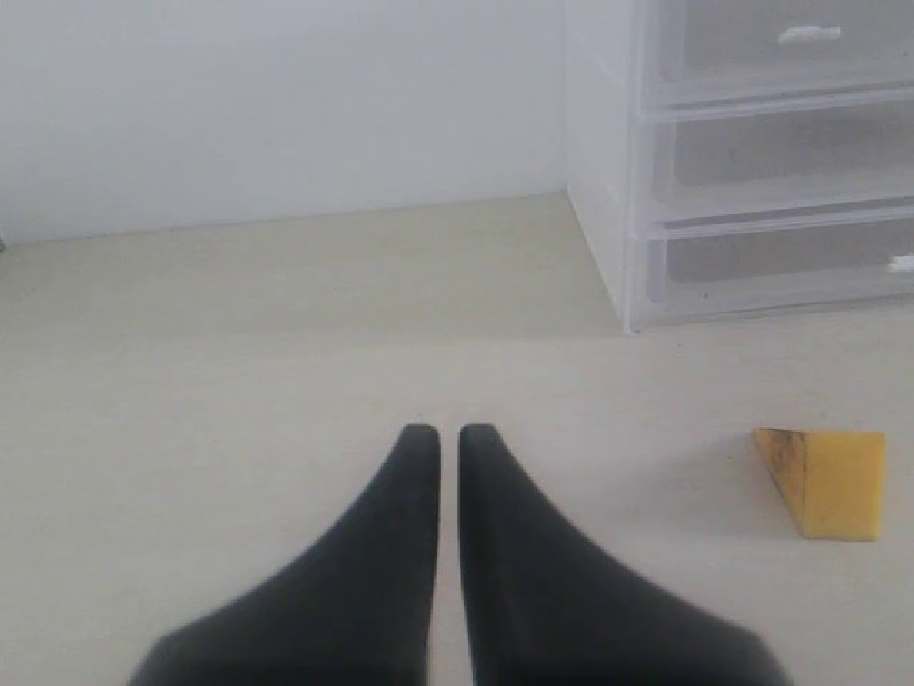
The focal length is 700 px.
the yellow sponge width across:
5 cm.
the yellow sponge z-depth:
31 cm.
